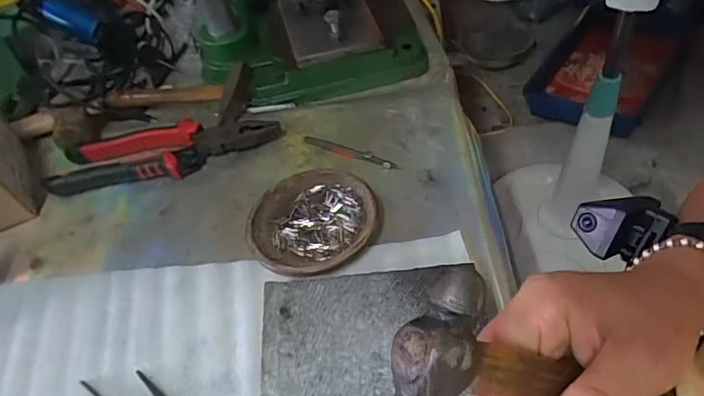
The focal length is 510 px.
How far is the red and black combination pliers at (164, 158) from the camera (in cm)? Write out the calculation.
Edge pixels: (49, 193), (280, 123)
True size across the view ~ 24.3 cm
Size in the image = sqrt((280 - 49)**2 + (193 - 123)**2) = 241 px
Distance from the camera = focal length * true size / size in the image = 510 * 24.3 / 241 = 51.4 cm
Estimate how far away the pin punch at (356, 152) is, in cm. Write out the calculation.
Edge pixels: (303, 138), (397, 166)
True size across the view ~ 9.9 cm
Size in the image = sqrt((397 - 303)**2 + (166 - 138)**2) = 98 px
Distance from the camera = focal length * true size / size in the image = 510 * 9.9 / 98 = 51.5 cm
